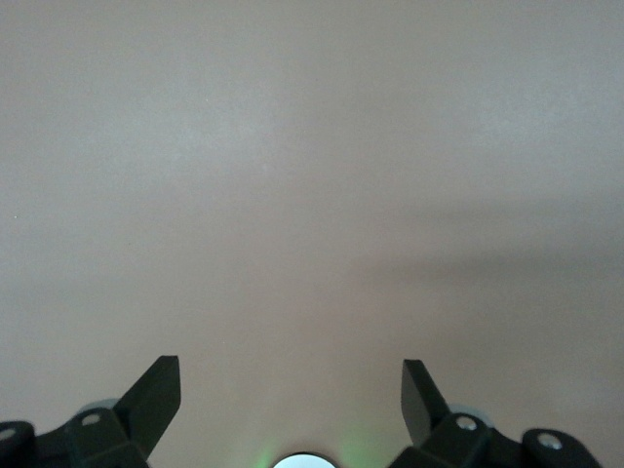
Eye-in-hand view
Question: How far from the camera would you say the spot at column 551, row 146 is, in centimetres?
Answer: 58.1 cm.

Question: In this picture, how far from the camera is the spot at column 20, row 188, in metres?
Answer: 0.623 m.

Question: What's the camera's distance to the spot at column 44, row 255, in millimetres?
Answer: 642 mm.

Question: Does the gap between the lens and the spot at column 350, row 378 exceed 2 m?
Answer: Nope.

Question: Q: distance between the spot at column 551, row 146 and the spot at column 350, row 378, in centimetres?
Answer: 50.0 cm.

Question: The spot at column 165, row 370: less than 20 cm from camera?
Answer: Yep.

